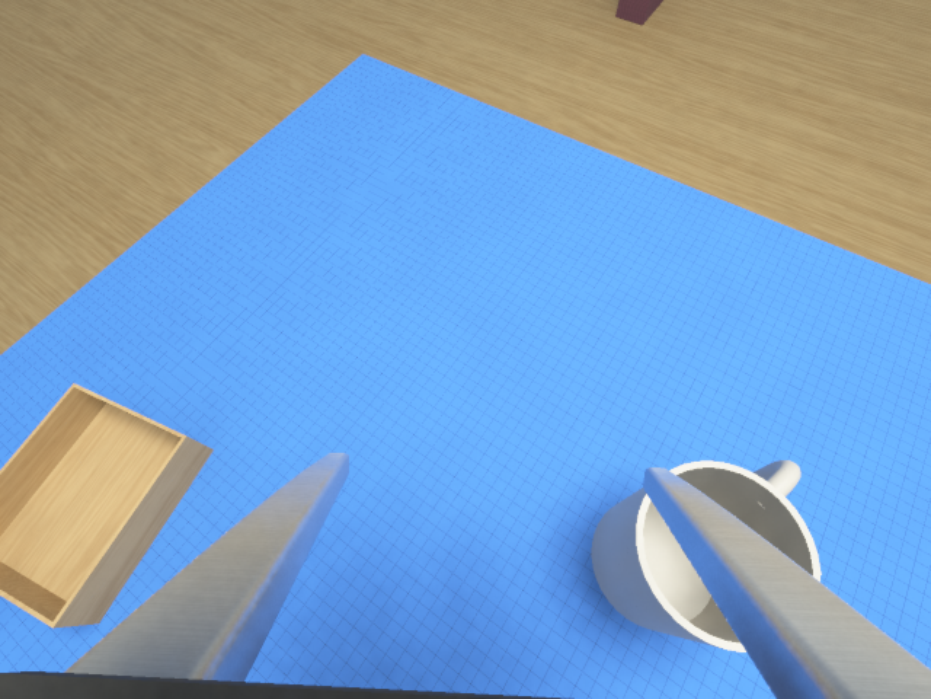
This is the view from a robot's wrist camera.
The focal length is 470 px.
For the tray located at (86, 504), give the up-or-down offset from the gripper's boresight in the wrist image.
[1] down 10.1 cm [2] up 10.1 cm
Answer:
1
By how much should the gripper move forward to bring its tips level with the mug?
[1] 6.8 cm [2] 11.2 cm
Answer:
2
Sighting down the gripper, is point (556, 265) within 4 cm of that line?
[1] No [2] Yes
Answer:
1
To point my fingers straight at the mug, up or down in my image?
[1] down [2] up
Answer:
1
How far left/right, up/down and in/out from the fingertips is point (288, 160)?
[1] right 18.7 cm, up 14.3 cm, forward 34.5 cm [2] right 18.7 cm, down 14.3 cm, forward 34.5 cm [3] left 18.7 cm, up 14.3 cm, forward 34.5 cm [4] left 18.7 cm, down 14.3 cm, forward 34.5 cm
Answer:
3
